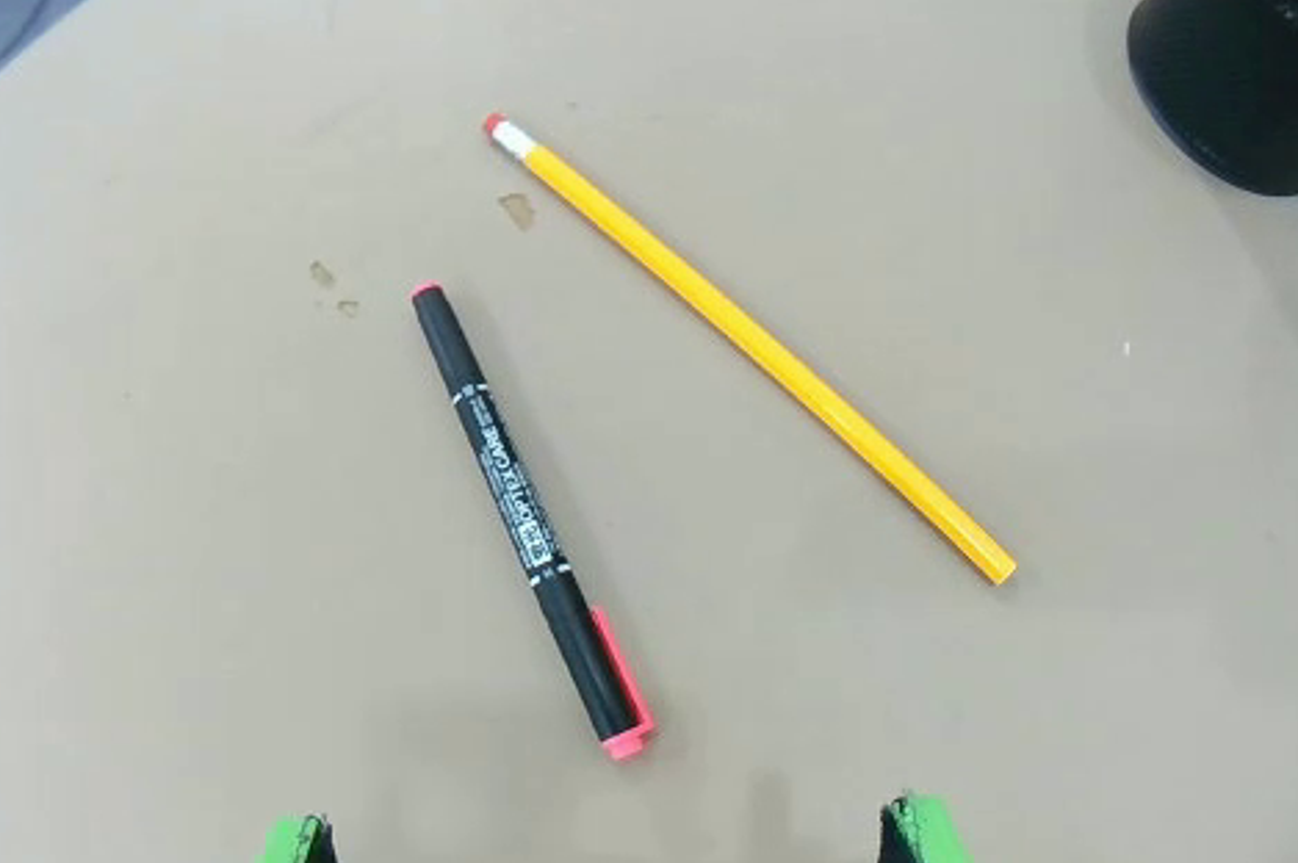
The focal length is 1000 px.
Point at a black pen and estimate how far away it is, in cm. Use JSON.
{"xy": [524, 518], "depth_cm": 24.8}
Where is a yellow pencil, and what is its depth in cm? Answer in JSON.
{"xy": [756, 352], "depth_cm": 24.8}
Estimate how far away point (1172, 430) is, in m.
0.234
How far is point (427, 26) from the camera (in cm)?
28.0
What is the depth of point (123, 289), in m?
0.285
